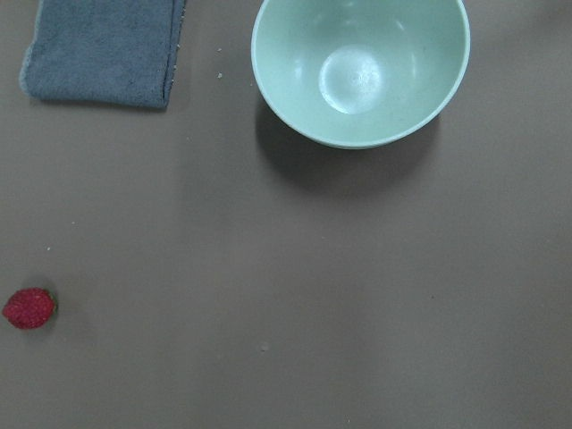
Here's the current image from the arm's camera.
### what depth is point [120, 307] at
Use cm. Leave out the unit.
31.7

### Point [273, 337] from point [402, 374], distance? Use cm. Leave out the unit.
9.4

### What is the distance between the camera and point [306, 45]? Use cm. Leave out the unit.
30.0

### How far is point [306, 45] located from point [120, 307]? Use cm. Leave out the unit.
24.2

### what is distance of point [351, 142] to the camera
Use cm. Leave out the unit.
25.0

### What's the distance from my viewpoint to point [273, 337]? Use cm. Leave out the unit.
30.0

